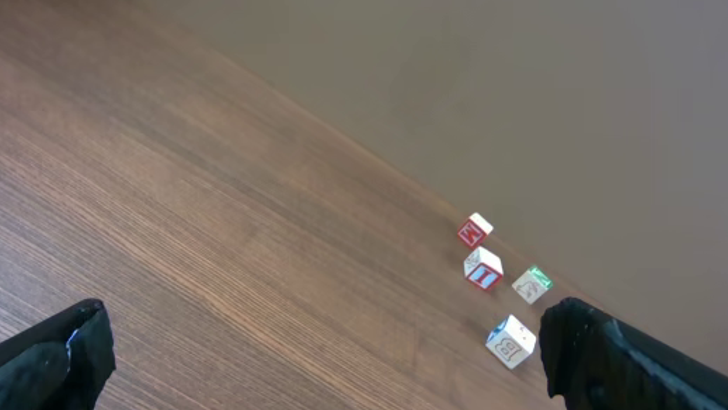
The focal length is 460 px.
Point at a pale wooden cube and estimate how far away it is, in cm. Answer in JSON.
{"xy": [512, 339], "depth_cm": 40.4}
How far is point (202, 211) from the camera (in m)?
0.363
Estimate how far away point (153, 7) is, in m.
0.632
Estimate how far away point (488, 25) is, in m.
0.547
